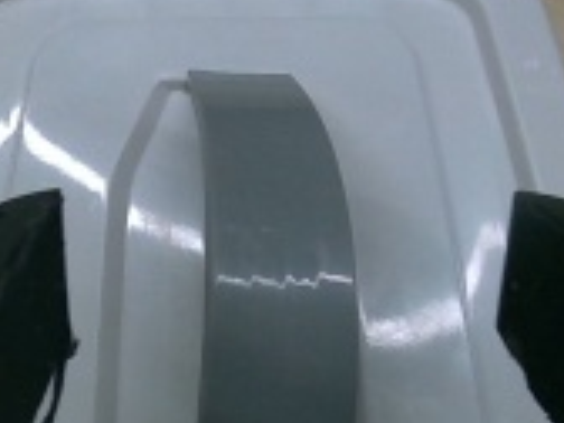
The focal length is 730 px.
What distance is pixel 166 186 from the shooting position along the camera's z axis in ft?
0.582

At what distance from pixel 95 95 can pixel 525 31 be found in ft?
0.375

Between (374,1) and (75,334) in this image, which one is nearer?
(75,334)

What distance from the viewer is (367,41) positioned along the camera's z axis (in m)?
0.201

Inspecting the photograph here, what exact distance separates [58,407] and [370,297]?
7.3 cm

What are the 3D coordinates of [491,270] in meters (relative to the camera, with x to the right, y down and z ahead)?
(0.048, 0.013, 0.172)

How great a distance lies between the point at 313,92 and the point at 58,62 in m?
0.069

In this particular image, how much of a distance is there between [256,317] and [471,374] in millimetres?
65

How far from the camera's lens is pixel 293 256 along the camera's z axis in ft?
0.410

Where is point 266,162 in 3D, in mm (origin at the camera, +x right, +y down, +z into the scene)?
(-3, -9, 136)

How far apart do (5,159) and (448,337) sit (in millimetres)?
114

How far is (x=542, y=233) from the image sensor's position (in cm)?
9.3

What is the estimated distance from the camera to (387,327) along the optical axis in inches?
6.52

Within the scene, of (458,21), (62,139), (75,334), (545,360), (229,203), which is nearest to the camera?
(545,360)

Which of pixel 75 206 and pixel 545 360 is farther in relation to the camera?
pixel 75 206

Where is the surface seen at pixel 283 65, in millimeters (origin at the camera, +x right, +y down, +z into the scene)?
(0, -39, 195)

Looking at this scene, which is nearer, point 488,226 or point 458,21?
point 488,226

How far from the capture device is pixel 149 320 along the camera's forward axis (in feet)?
0.532

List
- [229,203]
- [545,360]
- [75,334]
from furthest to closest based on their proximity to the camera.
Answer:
[75,334] > [229,203] > [545,360]

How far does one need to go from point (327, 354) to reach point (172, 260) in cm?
6.2

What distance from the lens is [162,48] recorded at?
19.5 cm

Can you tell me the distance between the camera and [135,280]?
0.545 ft

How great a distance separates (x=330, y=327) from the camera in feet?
0.392
